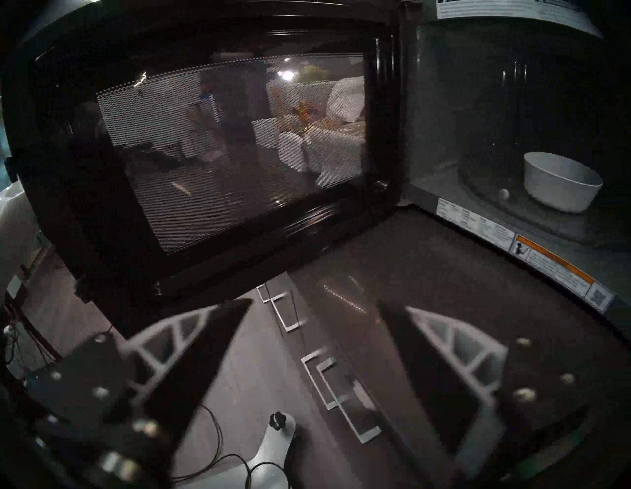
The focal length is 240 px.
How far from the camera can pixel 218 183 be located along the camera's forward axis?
22.6cm

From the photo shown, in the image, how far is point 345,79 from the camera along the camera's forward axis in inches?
10.01

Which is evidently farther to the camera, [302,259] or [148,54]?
[302,259]

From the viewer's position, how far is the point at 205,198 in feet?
0.739

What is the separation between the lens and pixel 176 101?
0.175 m

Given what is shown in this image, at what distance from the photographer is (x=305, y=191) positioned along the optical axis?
29.1cm

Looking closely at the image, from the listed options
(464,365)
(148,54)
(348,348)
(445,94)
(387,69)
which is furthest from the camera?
(445,94)

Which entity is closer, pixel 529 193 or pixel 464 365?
pixel 464 365

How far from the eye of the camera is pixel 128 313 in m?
0.208

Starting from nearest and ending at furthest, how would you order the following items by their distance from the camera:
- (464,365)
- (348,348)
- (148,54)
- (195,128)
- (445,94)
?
(464,365) → (148,54) → (195,128) → (348,348) → (445,94)

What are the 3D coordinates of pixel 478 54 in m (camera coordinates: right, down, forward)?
(0.275, -0.306, 0.323)

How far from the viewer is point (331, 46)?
0.225m

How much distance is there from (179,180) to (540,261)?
0.385 m

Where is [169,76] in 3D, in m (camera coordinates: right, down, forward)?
(-0.111, -0.127, 0.163)

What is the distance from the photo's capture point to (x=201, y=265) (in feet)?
0.802

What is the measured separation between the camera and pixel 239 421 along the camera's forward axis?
34.61 inches

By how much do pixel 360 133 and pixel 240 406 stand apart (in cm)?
111.2

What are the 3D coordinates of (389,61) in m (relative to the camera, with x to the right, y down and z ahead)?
(0.094, -0.218, 0.267)

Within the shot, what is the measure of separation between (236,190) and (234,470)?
3.118 feet

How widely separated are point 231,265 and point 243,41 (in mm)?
214

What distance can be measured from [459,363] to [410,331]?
22 mm

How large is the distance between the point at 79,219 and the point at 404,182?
1.360 feet

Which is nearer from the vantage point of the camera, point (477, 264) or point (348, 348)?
point (348, 348)
